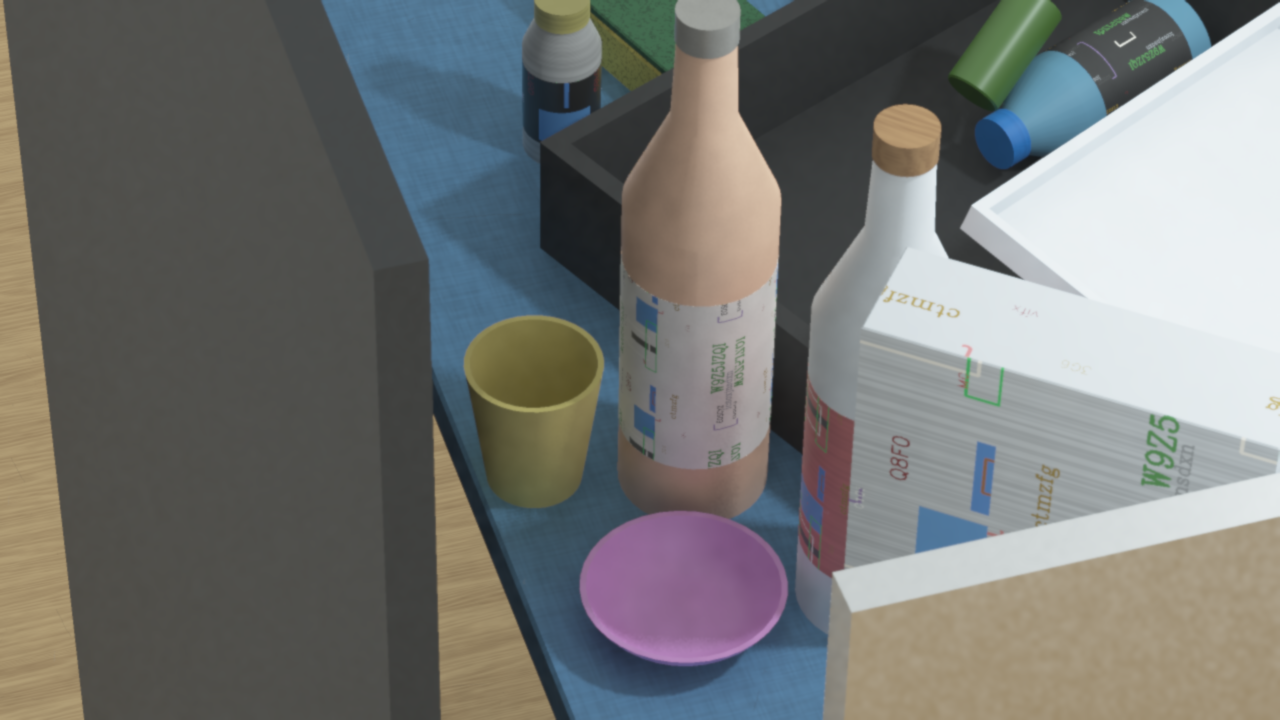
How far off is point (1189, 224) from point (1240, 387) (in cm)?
35.4

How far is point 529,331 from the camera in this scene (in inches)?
84.10

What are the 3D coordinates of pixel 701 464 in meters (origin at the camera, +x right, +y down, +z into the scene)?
(0.030, 0.052, 2.108)

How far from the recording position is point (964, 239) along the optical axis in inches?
90.23

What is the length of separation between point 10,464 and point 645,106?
130.6 centimetres

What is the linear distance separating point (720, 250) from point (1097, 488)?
0.947 ft

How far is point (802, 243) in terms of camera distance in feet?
7.505

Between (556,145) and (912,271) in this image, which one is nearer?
(912,271)

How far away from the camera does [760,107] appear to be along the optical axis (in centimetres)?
233.6

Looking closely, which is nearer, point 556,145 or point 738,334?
point 738,334

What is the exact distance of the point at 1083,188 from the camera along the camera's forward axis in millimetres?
2099

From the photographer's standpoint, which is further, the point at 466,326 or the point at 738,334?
the point at 466,326

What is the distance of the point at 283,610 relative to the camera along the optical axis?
73.37 inches

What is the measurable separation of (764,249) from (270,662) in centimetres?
31.0

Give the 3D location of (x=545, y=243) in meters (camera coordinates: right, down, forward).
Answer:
(-0.051, -0.062, 2.279)

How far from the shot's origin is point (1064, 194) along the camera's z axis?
82.30 inches

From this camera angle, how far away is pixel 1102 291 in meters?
2.047

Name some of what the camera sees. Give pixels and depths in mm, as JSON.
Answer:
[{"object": "bottle", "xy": [1091, 78], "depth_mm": 2305}, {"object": "cup", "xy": [534, 406], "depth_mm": 2163}]
